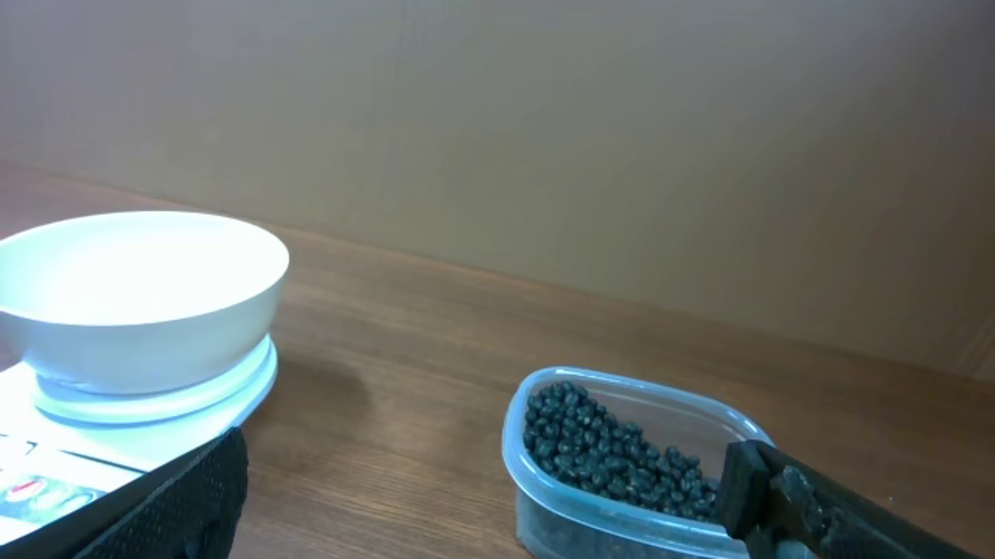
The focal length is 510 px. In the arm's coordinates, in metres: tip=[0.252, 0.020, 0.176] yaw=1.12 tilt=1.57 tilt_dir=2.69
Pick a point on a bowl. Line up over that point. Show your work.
Bowl: at (142, 295)
Where the gripper would land: below the picture
Offset right in the picture ≈ -0.245 m
Offset up in the picture ≈ 0.263 m
Picture right, in the arm's axes = (cos(yaw), sin(yaw)) = (cos(1.12), sin(1.12)) = (0.436, 0.900)
Picture up, in the arm's axes = (-sin(yaw), cos(yaw)) = (-0.900, 0.436)
Move = offset right × picture right + offset up × picture up = -0.245 × (0.436, 0.900) + 0.263 × (-0.900, 0.436) = (-0.344, -0.106) m
Target = tip + move = (0.252, 0.020) + (-0.344, -0.106) = (-0.092, -0.086) m
Length of the move = √((-0.344)² + (-0.106)²) = 0.360 m
Lined up before moving (within 0.02 m)? 0.360 ≥ 0.02, so no
